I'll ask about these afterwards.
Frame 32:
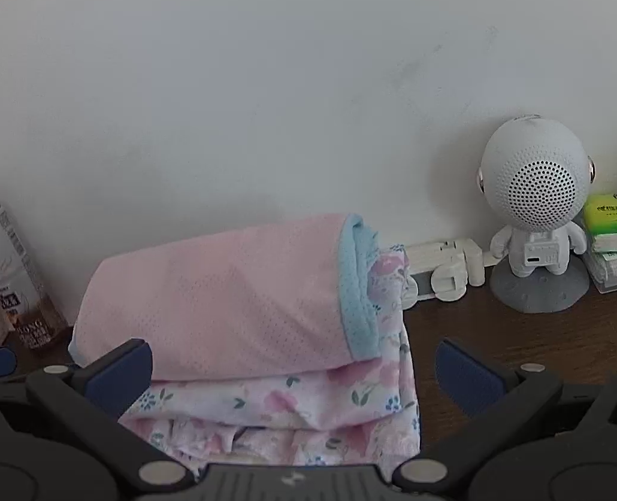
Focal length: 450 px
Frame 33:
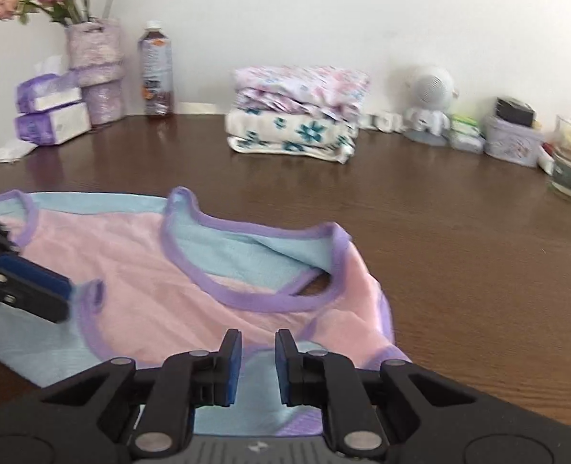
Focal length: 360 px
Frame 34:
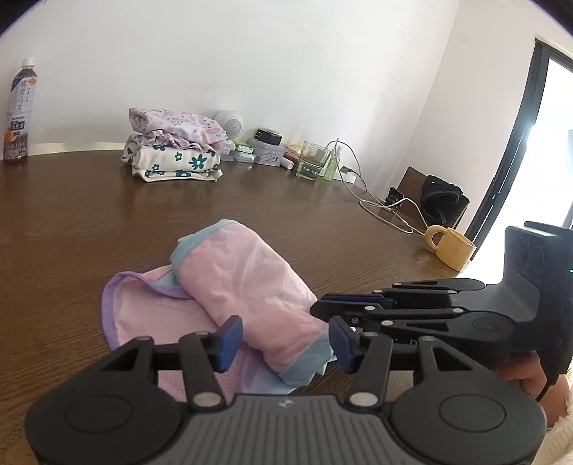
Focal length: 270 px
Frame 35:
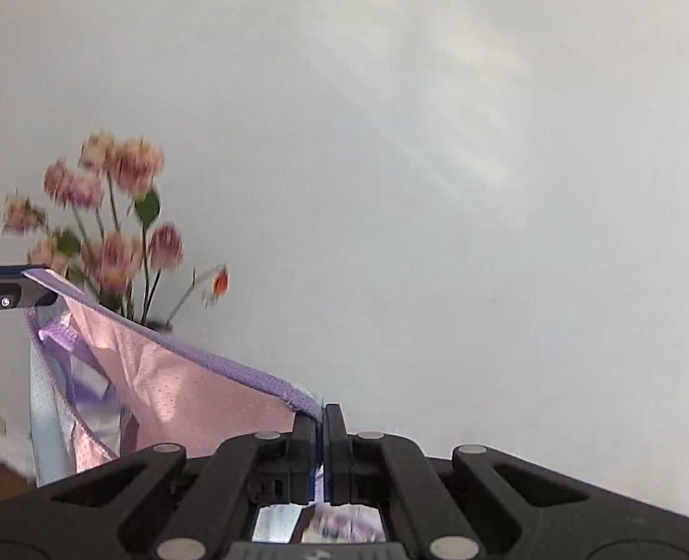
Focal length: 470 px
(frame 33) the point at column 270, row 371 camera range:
165 mm
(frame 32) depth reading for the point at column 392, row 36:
295 mm
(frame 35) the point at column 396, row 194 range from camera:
774 mm
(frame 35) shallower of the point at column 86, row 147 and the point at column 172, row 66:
The point at column 86, row 147
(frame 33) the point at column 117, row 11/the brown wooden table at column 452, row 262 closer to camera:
The brown wooden table at column 452, row 262
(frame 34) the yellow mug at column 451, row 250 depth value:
578 mm
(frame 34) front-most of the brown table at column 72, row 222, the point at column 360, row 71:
The brown table at column 72, row 222
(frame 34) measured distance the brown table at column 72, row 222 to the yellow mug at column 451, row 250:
747 mm
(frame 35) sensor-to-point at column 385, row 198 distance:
778 mm
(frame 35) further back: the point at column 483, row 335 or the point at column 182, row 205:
The point at column 182, row 205
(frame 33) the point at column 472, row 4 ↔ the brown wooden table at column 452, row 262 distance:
507 mm
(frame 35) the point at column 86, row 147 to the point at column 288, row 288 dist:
423 mm
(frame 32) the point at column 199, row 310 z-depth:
212 mm
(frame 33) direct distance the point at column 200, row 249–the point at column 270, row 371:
134 mm
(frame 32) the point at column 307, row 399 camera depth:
191 mm
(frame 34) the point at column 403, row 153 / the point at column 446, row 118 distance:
384 mm
